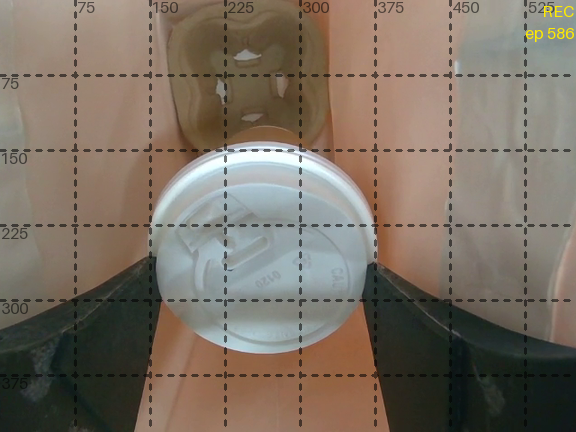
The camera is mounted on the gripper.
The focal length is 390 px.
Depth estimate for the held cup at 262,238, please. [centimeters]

Roughly 13.5 centimeters.

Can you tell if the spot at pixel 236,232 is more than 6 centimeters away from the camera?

Yes.

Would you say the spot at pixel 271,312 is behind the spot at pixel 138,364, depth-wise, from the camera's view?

Yes.

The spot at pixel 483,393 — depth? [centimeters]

Roughly 6.7 centimeters.

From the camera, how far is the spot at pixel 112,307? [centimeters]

Roughly 9.7 centimeters.

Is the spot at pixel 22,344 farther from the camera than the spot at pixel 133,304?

No.

